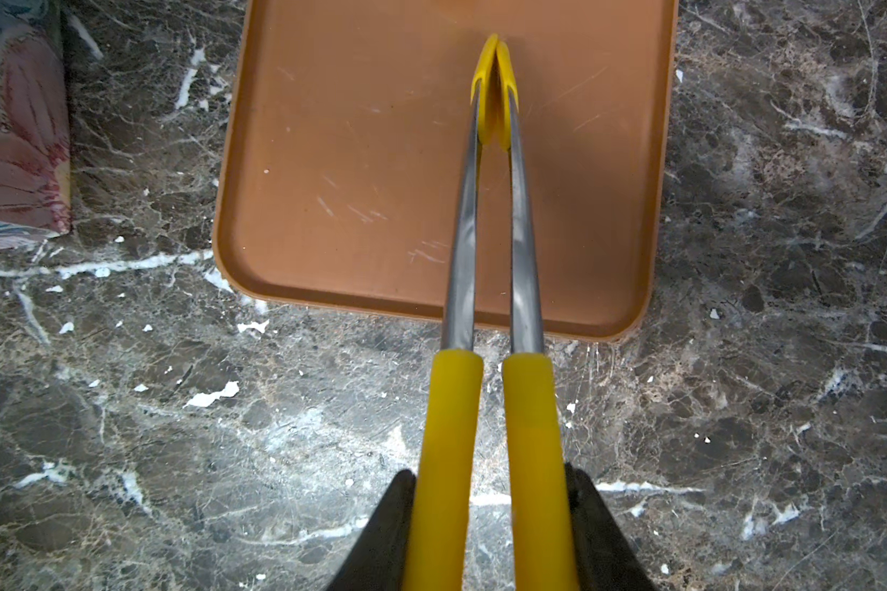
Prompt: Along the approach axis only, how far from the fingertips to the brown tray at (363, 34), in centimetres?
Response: 21.0

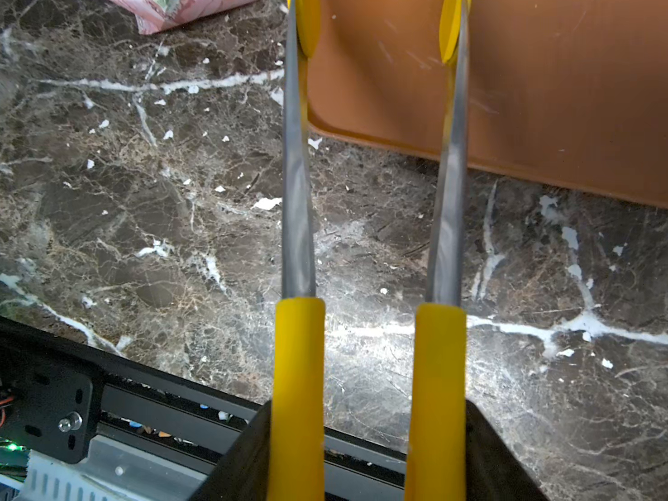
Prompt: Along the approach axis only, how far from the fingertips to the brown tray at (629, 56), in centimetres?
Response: 14.3

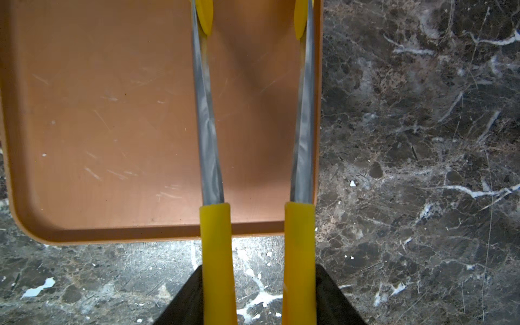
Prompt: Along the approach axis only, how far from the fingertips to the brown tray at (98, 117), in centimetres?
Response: 10.1

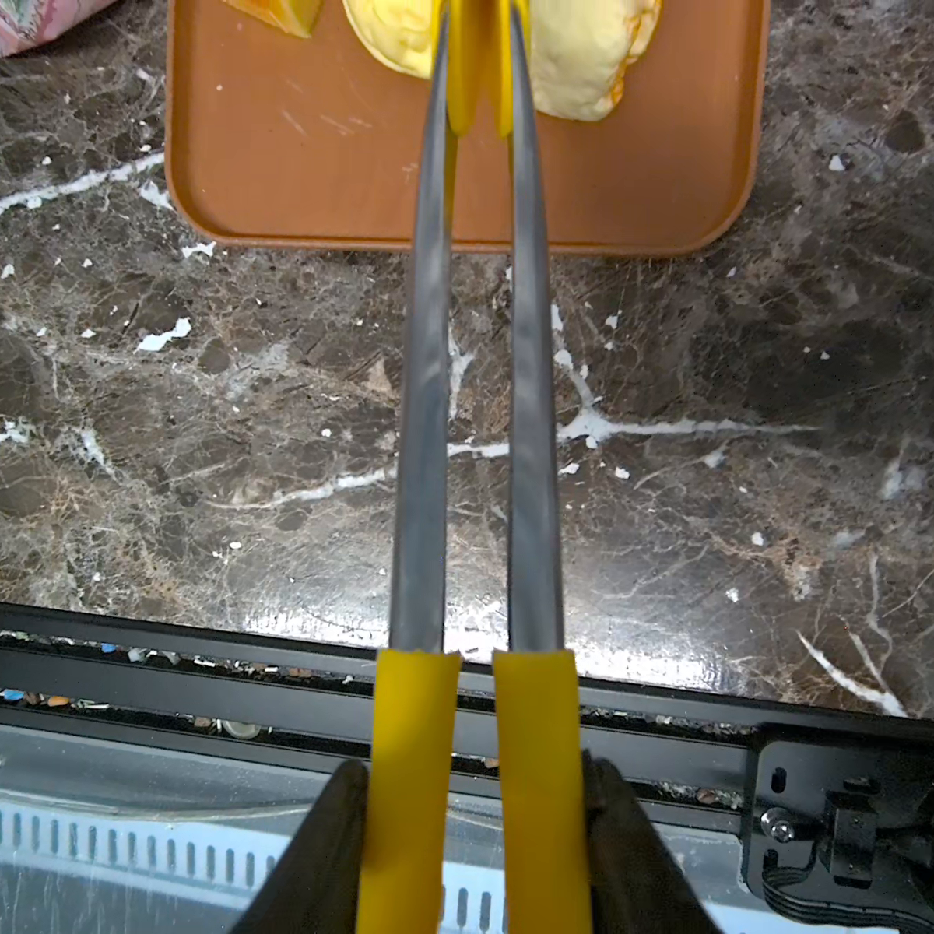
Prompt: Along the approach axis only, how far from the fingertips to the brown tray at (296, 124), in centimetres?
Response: 23.3

